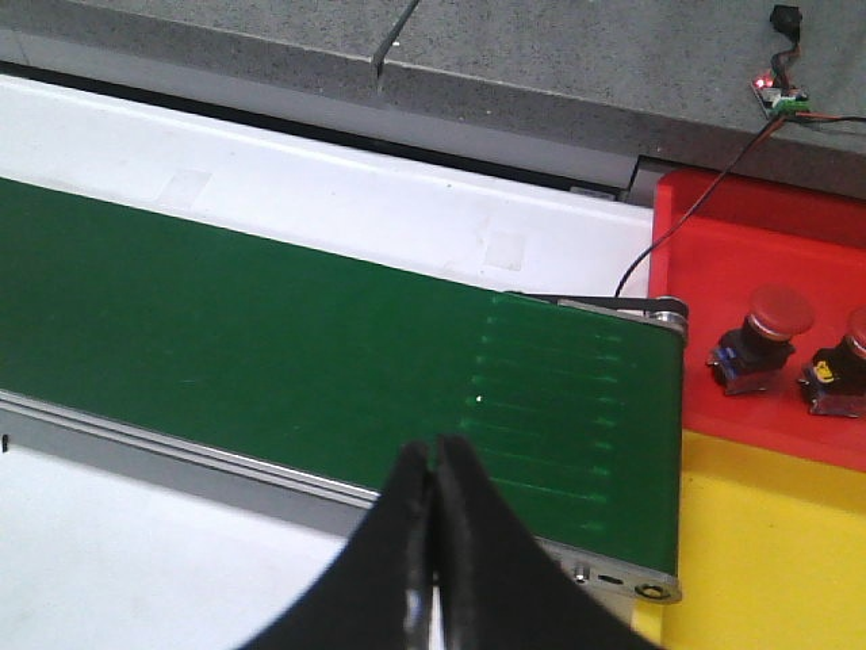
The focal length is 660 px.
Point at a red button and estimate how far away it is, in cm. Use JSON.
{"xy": [782, 314], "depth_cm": 40.0}
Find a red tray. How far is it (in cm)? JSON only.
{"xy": [759, 233], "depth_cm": 54.6}
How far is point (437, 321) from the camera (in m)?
0.40
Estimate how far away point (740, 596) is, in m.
0.37
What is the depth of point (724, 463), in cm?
40.3
